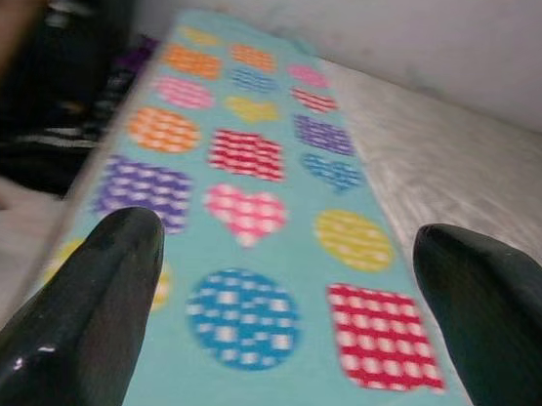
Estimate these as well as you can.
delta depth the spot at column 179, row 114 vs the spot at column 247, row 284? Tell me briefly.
Close to 9.9 in.
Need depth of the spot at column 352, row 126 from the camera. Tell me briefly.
About 38.4 in from the camera.
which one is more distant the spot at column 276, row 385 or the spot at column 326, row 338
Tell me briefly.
Looks like the spot at column 326, row 338.
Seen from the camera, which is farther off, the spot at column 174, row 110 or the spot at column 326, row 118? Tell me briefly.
The spot at column 326, row 118.
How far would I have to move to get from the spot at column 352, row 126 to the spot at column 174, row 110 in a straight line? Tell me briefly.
That's roughly 17.6 in.
